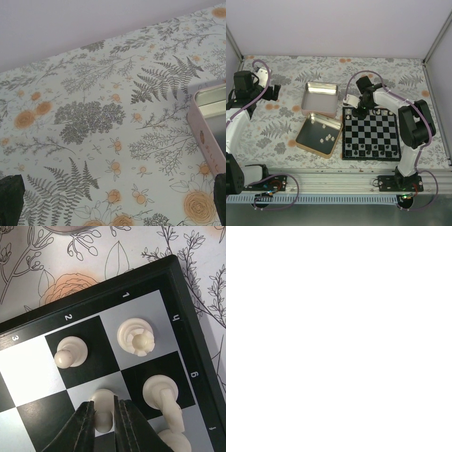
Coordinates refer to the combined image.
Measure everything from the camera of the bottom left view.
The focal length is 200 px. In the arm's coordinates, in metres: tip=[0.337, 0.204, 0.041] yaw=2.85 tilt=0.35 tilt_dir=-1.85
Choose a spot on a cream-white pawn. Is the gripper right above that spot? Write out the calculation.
Cream-white pawn: pixel (102, 394)
Where the gripper would land: (108, 412)
Error right in the picture ≈ -0.003 m
Error up in the picture ≈ 0.004 m
Picture right, in the arm's axes = (cos(yaw), sin(yaw)) = (cos(2.85), sin(2.85)) = (-0.958, 0.287)
Picture up, in the arm's axes = (-sin(yaw), cos(yaw)) = (-0.287, -0.958)
Move = error right × picture right + error up × picture up = -0.003 × (-0.958, 0.287) + 0.004 × (-0.287, -0.958) = (0.002, -0.005) m
New position = tip + move = (0.337, 0.204) + (0.002, -0.005) = (0.339, 0.199) m
Length of the move = √(0.002² + (-0.005)²) = 0.005 m
Lined up (within 0.02 m)? 0.005 < 0.02, so yes
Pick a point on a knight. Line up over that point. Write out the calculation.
Knight: pixel (164, 398)
Where the gripper would land: (108, 412)
Error right in the picture ≈ 0.024 m
Error up in the picture ≈ 0.010 m
Picture right, in the arm's axes = (cos(yaw), sin(yaw)) = (cos(2.85), sin(2.85)) = (-0.958, 0.287)
Picture up, in the arm's axes = (-sin(yaw), cos(yaw)) = (-0.287, -0.958)
Move = error right × picture right + error up × picture up = 0.024 × (-0.958, 0.287) + 0.010 × (-0.287, -0.958) = (-0.026, -0.003) m
New position = tip + move = (0.337, 0.204) + (-0.026, -0.003) = (0.311, 0.201) m
Length of the move = √((-0.026)² + (-0.003)²) = 0.026 m
Lined up already (within 0.02 m)? 0.026 ≥ 0.02, so no
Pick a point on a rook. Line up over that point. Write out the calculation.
Rook: pixel (135, 336)
Where the gripper would land: (108, 412)
Error right in the picture ≈ 0.012 m
Error up in the picture ≈ 0.037 m
Picture right, in the arm's axes = (cos(yaw), sin(yaw)) = (cos(2.85), sin(2.85)) = (-0.958, 0.287)
Picture up, in the arm's axes = (-sin(yaw), cos(yaw)) = (-0.287, -0.958)
Move = error right × picture right + error up × picture up = 0.012 × (-0.958, 0.287) + 0.037 × (-0.287, -0.958) = (-0.022, -0.032) m
New position = tip + move = (0.337, 0.204) + (-0.022, -0.032) = (0.315, 0.172) m
Length of the move = √((-0.022)² + (-0.032)²) = 0.039 m
Lined up already (within 0.02 m)? 0.039 ≥ 0.02, so no
